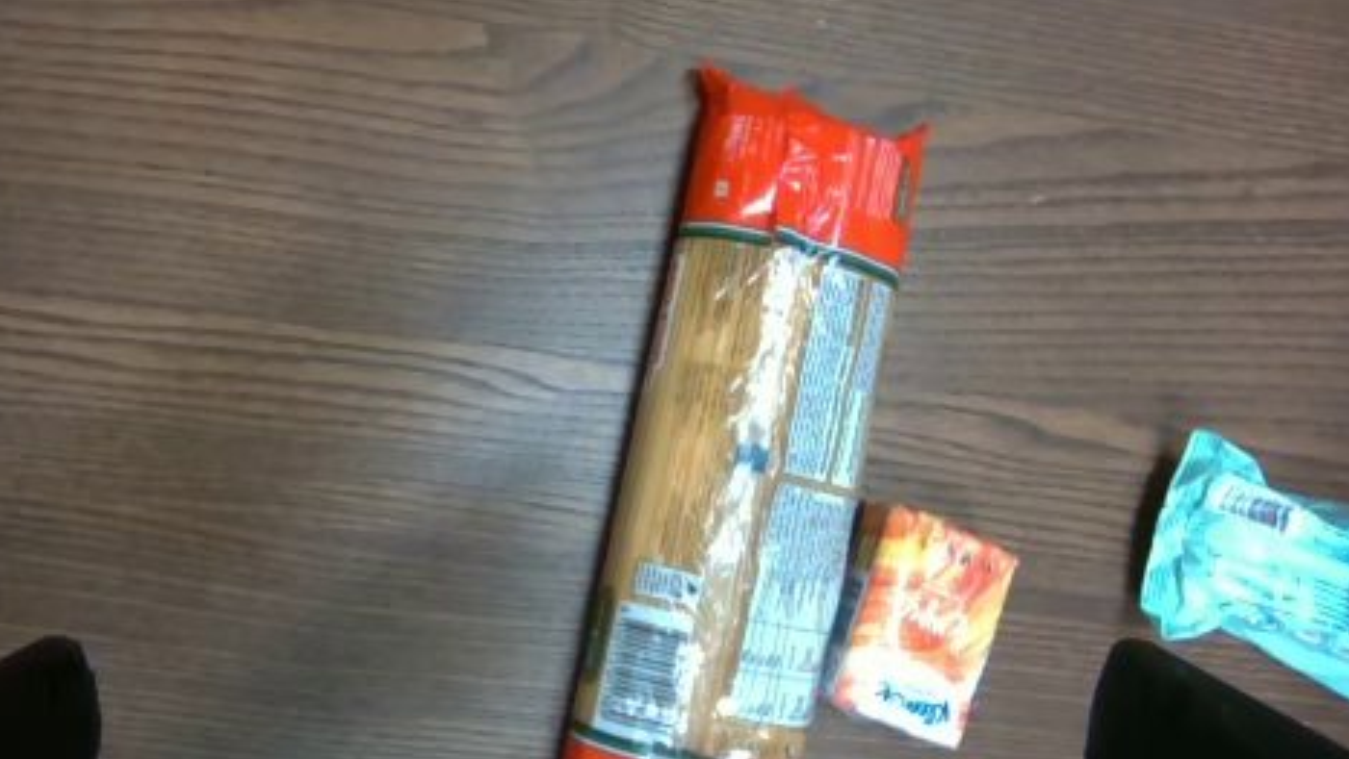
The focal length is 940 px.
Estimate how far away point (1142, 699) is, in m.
0.084
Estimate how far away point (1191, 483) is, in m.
0.369
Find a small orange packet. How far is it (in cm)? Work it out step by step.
Location: (931, 575)
Edge pixels: (881, 719), (947, 519)
Size in pixels = √((947 - 881)² + (719 - 519)²) = 211 px
Real size ≈ 7.3 cm
Depth = focal length × real size / size in pixels = 940 × 7.3 / 211 = 32.5 cm
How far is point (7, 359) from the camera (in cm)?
32.8
